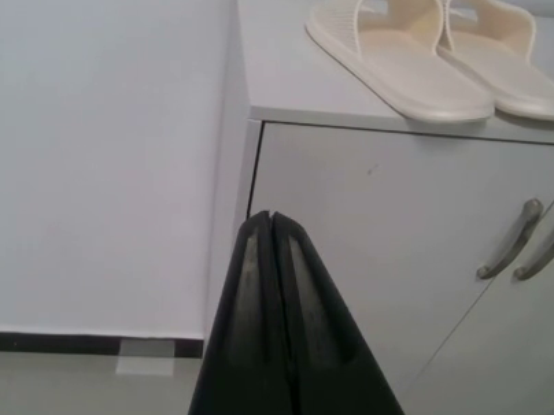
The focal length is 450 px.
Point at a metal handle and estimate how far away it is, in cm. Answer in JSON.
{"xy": [532, 208], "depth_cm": 36.7}
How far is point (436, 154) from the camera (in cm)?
33.0
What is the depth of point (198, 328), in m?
0.94
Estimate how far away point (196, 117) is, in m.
0.62
